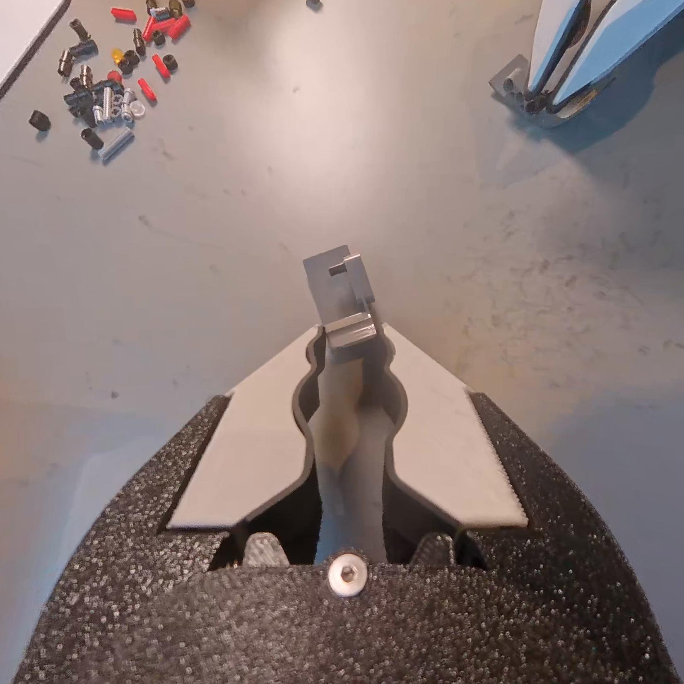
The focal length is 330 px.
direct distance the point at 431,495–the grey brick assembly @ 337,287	113 millimeters
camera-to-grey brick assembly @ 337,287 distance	161 millimeters
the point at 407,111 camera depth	192 millimeters
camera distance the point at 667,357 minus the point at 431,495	72 millimeters
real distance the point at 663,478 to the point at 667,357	51 millimeters
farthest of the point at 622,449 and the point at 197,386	The point at 197,386
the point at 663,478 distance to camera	126 millimeters
